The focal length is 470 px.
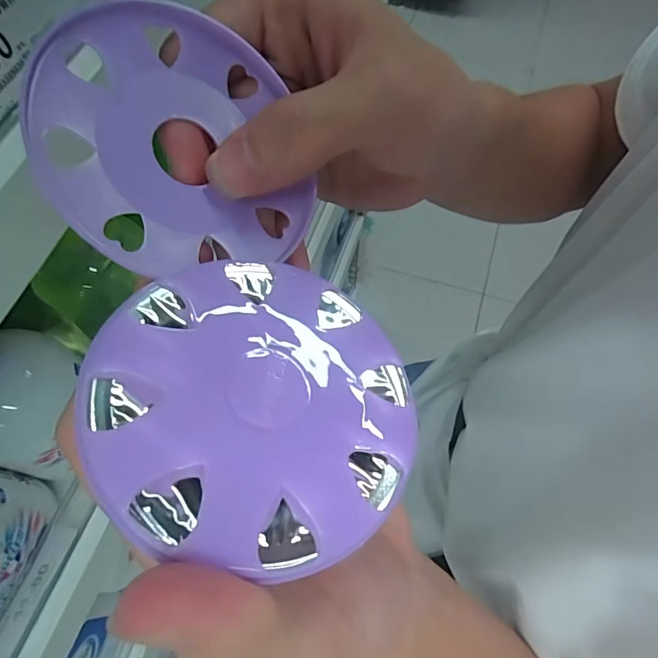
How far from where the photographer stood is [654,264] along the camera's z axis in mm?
211

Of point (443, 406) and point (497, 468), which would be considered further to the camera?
point (443, 406)

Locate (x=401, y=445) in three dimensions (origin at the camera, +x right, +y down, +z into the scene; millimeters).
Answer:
(17, 27, 108)

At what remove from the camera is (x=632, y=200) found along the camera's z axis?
245 millimetres

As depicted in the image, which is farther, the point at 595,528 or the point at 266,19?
the point at 595,528

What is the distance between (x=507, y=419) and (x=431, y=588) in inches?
5.53

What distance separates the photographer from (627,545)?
0.190m

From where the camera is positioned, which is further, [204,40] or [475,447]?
[475,447]

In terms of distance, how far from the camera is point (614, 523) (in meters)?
0.201

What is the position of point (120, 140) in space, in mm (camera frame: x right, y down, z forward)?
(-53, -47, 120)

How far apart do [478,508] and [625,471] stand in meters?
0.119

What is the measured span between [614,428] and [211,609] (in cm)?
20.7

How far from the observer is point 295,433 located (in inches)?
3.95

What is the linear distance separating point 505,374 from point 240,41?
25.1 centimetres

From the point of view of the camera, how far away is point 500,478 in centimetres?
29.2

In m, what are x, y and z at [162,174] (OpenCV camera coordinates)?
(-0.044, -0.041, 0.124)

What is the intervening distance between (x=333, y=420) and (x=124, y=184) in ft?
0.258

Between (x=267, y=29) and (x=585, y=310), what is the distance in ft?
0.682

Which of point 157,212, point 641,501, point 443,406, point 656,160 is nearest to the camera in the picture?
point 157,212

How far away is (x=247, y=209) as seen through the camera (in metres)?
0.137

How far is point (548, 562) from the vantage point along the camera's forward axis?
0.231 meters

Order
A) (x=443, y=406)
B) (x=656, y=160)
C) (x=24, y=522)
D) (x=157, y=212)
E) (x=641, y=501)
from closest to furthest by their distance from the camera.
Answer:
(x=157, y=212) < (x=641, y=501) < (x=656, y=160) < (x=24, y=522) < (x=443, y=406)

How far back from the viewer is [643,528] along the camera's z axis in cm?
18.7
